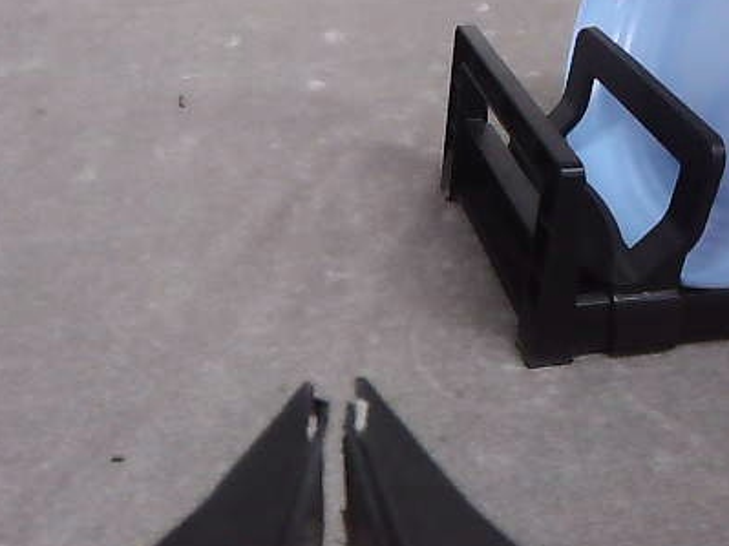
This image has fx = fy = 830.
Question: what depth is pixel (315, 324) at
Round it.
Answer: 12 inches.

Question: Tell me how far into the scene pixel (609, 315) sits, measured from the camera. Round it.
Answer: 11 inches.

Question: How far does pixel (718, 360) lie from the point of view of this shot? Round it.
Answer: 12 inches.

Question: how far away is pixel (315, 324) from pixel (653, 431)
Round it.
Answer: 5 inches.

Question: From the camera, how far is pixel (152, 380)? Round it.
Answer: 11 inches.

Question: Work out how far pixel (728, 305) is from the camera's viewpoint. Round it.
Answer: 12 inches.

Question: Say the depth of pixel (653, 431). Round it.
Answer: 11 inches.

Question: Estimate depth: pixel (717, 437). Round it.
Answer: 11 inches.

